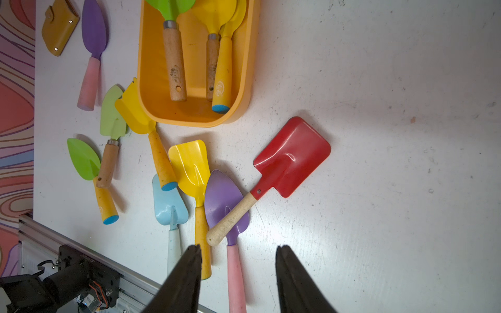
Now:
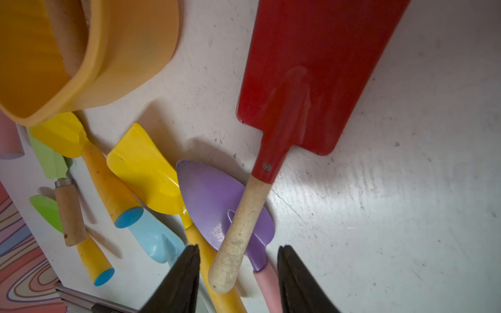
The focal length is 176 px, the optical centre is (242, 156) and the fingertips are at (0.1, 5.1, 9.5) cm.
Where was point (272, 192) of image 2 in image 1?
[255, 205]
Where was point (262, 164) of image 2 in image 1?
[256, 189]
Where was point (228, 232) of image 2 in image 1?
[227, 214]
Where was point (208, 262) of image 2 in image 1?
[202, 231]
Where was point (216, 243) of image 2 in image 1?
[210, 221]
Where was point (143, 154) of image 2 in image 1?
[193, 156]
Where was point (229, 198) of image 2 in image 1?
[231, 199]
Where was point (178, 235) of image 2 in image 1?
[187, 209]
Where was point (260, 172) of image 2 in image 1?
[254, 192]
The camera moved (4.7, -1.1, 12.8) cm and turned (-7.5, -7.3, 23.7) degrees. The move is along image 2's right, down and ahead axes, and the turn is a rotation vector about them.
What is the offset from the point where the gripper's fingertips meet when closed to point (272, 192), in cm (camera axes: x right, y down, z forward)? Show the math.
In image 1: (255, 205)
Lens distortion: small, but non-square pixels can throw off triangulation
Depth by eye ~ 14.2 cm
Right of the camera ~ 2.4 cm
Down from the camera ~ 2.7 cm
Offset = (right, down, depth) - fingertips = (2.4, 2.7, 14.2) - (0.1, 5.1, 9.5) = (2.3, -2.4, 4.7) cm
Between the fingers? no
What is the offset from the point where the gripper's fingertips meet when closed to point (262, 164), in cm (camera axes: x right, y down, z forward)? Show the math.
In image 1: (256, 189)
Lens distortion: small, but non-square pixels can throw off triangulation
Depth by eye ~ 12.1 cm
Right of the camera = (x - centre x) * depth / focal length = (262 - 242) * 12.1 / 176 = 1.4 cm
Down from the camera = (y - centre y) * depth / focal length = (164 - 156) * 12.1 / 176 = 0.5 cm
Offset = (right, down, depth) - fingertips = (1.4, 0.5, 12.1) - (0.1, 5.1, 9.5) = (1.3, -4.6, 2.6) cm
Between the fingers? no
